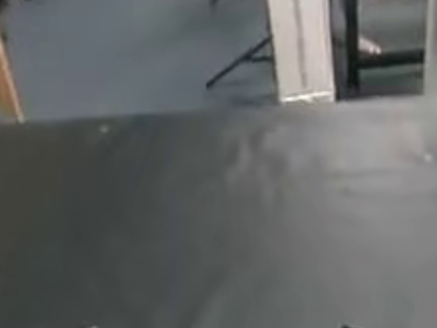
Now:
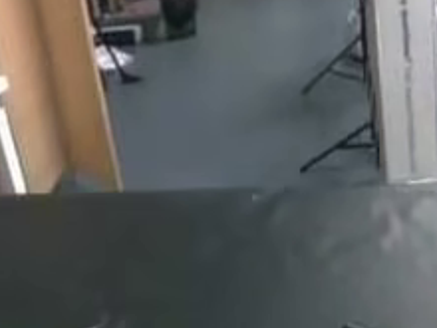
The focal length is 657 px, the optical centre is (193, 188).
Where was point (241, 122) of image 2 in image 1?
[146, 37]
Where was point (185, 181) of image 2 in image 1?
[89, 102]
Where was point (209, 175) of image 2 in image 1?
[113, 95]
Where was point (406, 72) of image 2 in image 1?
out of view
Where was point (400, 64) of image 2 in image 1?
out of view
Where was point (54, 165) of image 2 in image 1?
out of view
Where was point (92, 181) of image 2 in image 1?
out of view
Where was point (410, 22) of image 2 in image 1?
out of view
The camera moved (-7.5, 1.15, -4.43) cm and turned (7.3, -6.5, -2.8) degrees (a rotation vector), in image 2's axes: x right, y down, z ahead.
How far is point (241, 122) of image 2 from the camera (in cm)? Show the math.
Match in image 1: (146, 37)
Lens distortion: small
With the camera's turn undone = (146, 37) rotated by (-7.3, 6.5, 2.8) degrees = (226, 123)
Disparity in x = 226 − 241 = -15 px
Pixels from centre = 226 − 193 = 33 px
Depth = (focal length × move right − pixels from centre × move ahead) / disparity = (657 × (-7.5) − 33 × (-4.43)) / (-15) = (-4927.5 − (-146.19)) / (-15) = -4781.31 / (-15) = 318.8 cm
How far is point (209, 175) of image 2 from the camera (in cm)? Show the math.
Match in image 1: (113, 95)
Lens distortion: small
With the camera's turn undone = (113, 95) rotated by (-7.3, 6.5, 2.8) degrees = (191, 178)
Disparity in x = 191 − 209 = -18 px
Pixels from centre = 191 − 193 = -2 px
Depth = (focal length × move right − pixels from centre × move ahead) / disparity = (657 × (-7.5) − (-2) × (-4.43)) / (-18) = (-4927.5 − 8.86) / (-18) = -4936.36 / (-18) = 274.2 cm
